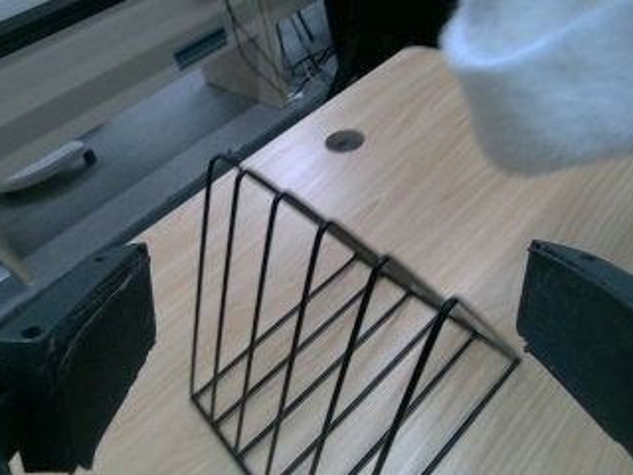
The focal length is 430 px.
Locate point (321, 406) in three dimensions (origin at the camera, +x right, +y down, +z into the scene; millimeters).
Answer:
(3, 123, 312)

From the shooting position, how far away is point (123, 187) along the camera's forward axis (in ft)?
5.220

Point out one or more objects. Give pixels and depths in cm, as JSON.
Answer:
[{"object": "desk", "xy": [424, 187], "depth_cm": 45.5}, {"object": "rack", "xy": [335, 335], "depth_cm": 35.1}]

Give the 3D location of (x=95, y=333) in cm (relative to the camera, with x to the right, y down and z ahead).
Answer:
(-3.7, 1.6, 6.9)

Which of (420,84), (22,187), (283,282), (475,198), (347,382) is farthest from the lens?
(22,187)

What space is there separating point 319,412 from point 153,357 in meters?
0.155

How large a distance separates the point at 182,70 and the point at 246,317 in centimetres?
129.0

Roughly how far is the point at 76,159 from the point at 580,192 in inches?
70.57

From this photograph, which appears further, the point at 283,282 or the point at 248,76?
the point at 248,76

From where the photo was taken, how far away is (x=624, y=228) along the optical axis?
15.13 inches

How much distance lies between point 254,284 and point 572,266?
340 mm

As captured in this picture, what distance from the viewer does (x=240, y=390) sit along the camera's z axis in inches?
13.06

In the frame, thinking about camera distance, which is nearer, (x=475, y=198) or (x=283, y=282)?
(x=283, y=282)

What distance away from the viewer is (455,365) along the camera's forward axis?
0.319m

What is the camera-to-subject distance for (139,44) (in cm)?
128.5

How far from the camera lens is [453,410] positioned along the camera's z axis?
0.298 meters

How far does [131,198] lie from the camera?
1.530m

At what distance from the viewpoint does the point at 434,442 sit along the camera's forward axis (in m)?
0.286
